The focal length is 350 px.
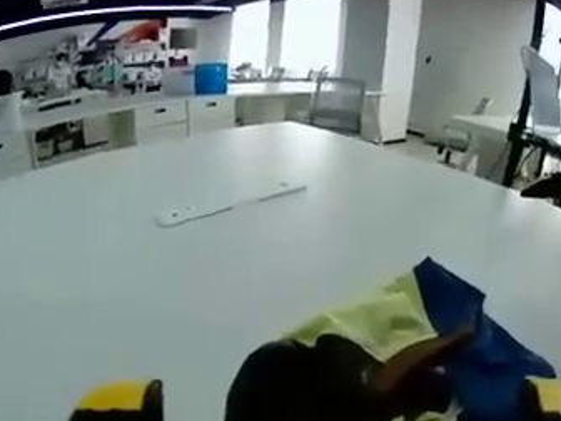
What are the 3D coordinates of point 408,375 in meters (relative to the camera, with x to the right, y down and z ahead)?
(0.091, 0.121, 0.226)

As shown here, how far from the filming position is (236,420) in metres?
0.197

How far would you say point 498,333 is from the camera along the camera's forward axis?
0.289 meters

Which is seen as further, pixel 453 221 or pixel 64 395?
pixel 453 221

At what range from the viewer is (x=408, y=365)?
23.4cm

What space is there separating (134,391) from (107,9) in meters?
7.409

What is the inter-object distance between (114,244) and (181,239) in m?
0.104

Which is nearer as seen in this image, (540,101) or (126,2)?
(540,101)

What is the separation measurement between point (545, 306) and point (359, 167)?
1.831 feet

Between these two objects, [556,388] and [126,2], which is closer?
[556,388]

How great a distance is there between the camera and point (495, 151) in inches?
89.59

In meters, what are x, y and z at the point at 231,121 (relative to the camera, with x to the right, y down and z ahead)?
(-0.395, -0.694, 2.675)

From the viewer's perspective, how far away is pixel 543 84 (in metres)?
0.768

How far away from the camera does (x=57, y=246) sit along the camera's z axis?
466 mm

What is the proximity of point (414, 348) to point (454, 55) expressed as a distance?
5.447m

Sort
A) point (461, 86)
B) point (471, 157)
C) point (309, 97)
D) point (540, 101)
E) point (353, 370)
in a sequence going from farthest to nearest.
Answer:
point (461, 86) → point (309, 97) → point (471, 157) → point (540, 101) → point (353, 370)

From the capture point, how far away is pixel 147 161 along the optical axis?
861 millimetres

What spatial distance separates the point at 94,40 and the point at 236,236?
671.8 centimetres

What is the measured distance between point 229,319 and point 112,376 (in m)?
0.132

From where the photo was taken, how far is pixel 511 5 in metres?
3.556

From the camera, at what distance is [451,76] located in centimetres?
457.6

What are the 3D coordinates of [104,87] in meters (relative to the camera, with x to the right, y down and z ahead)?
(-3.041, -2.077, 5.178)

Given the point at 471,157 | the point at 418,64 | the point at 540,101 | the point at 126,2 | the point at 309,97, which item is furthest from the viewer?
the point at 126,2
